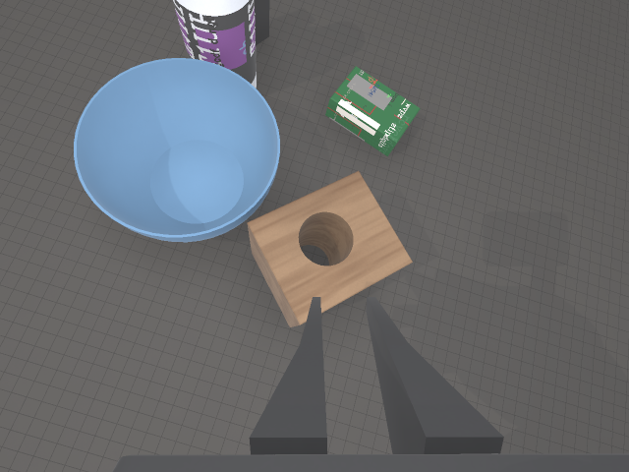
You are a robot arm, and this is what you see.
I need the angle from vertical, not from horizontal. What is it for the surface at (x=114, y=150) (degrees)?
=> 24 deg.
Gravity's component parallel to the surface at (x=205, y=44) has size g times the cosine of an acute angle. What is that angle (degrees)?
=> 0 deg.
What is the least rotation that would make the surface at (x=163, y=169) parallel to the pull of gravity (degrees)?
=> 90 deg.
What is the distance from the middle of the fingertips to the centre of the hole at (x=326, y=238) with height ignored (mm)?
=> 35 millimeters.
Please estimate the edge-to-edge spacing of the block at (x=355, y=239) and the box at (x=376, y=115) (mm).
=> 62 millimeters.
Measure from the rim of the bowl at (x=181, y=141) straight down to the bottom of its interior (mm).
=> 52 millimeters.
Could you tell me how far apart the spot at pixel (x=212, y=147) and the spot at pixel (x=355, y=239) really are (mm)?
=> 132 millimeters.
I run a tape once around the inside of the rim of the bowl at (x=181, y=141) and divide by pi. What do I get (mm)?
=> 104 millimeters.
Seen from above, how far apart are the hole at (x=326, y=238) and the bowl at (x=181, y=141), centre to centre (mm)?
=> 94 millimeters.
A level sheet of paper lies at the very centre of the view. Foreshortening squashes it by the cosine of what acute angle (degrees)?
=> 17 deg.
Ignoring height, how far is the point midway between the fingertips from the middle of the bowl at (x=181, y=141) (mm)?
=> 117 millimeters.
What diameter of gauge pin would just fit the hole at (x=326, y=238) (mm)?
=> 28 millimeters.
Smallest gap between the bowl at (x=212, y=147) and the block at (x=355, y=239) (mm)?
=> 8 millimeters.
